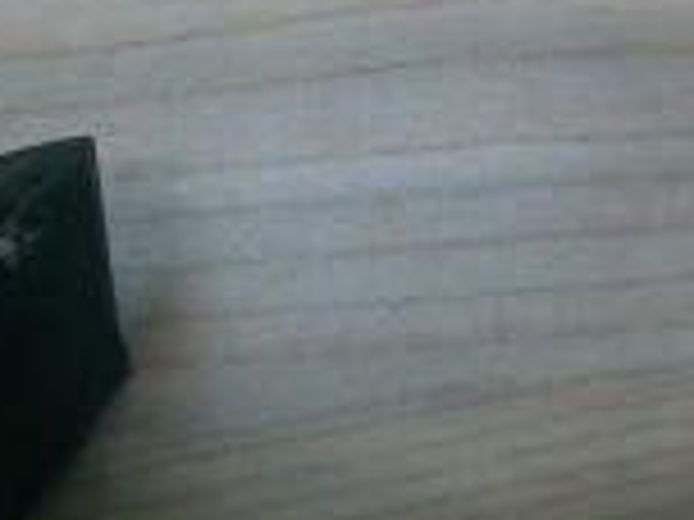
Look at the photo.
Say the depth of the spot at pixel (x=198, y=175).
0.109 m
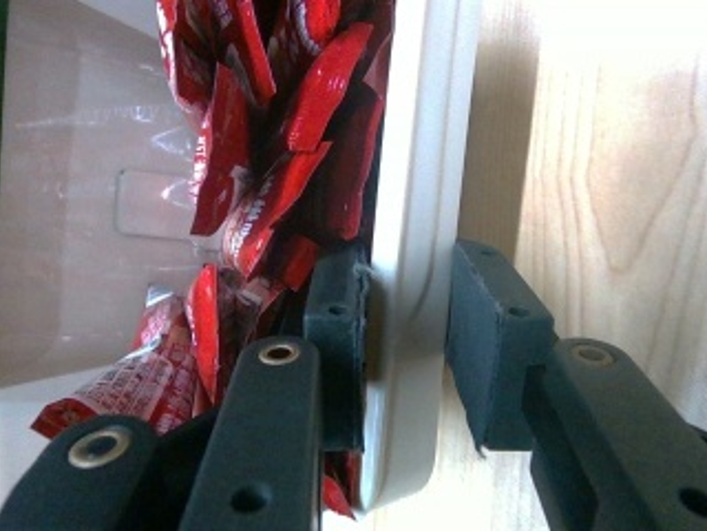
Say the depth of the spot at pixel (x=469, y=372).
0.081 m
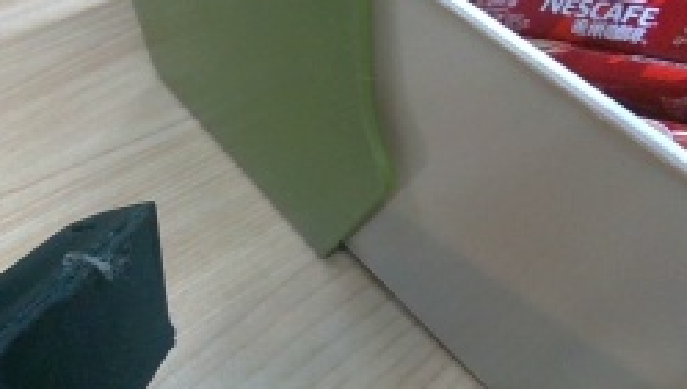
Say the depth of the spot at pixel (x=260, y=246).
0.204 m
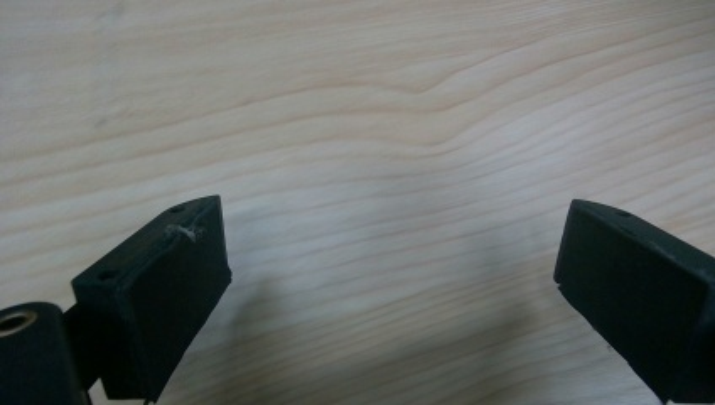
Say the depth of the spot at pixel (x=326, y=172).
0.126 m
